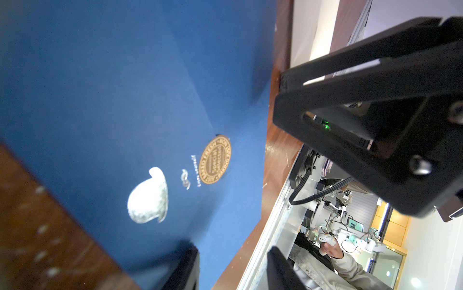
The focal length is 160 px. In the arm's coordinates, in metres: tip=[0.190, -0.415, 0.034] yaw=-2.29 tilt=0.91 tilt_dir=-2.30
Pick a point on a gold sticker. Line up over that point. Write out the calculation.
Gold sticker: at (215, 160)
Where the gripper would land: (206, 229)
Gap right in the image ≈ 0.009 m
Gap up in the image ≈ 0.045 m
Image right, in the arm's axes = (cos(yaw), sin(yaw)) = (cos(-2.29), sin(-2.29)) = (-0.659, -0.752)
Image up, in the arm's axes = (-sin(yaw), cos(yaw)) = (0.752, -0.659)
Move = gap right × image right + gap up × image up = 0.009 × (-0.659, -0.752) + 0.045 × (0.752, -0.659) = (0.028, -0.036) m
Goal = tip + move = (0.190, -0.415) + (0.028, -0.036) = (0.218, -0.451) m
Distance to move = √(0.028² + (-0.036)²) = 0.046 m
Already lined up (within 0.02 m)? 0.046 ≥ 0.02, so no
